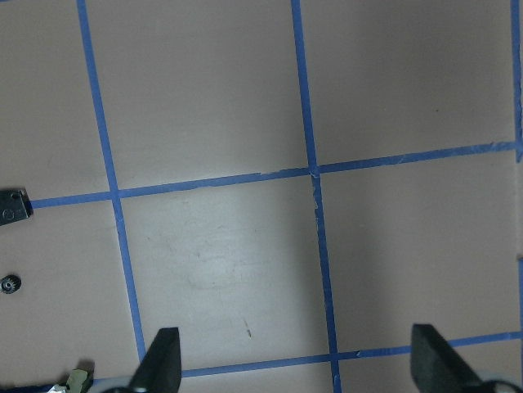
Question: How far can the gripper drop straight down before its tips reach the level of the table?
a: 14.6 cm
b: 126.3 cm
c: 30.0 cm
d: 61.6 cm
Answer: c: 30.0 cm

